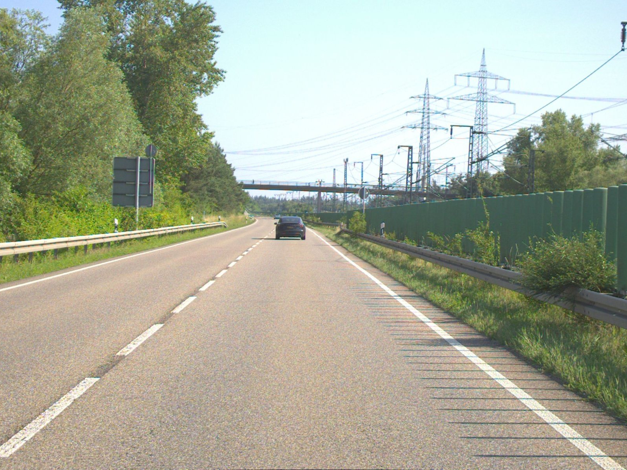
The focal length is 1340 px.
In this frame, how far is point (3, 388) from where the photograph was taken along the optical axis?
11.5 meters

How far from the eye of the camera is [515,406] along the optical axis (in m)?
10.8

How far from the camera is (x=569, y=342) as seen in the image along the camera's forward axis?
1419 centimetres

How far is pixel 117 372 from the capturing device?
41.4 feet

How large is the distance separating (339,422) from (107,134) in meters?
56.1

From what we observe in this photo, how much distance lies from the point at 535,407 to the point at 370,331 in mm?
6740

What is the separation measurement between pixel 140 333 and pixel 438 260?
62.5 ft

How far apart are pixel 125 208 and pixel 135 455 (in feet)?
190

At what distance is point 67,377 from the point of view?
12.2 m

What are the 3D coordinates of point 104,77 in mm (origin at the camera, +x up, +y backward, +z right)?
(7493, -64368, -10001)

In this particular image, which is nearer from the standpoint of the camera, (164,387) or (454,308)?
(164,387)

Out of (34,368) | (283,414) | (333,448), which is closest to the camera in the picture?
(333,448)

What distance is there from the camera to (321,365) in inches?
533

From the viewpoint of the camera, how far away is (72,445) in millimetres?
8785

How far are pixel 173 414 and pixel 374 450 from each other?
2128 mm

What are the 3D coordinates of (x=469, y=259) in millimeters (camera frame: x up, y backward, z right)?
(-503, -27439, 3192)

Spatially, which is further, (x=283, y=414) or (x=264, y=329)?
(x=264, y=329)

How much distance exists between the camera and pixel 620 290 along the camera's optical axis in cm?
1562

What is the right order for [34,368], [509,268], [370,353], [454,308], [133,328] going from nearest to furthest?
[34,368], [370,353], [133,328], [454,308], [509,268]

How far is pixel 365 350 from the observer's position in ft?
49.7

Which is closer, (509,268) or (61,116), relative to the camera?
(509,268)

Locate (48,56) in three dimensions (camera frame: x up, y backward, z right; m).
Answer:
(8.80, -66.43, -13.11)

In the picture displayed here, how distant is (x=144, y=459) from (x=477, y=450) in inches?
84.8
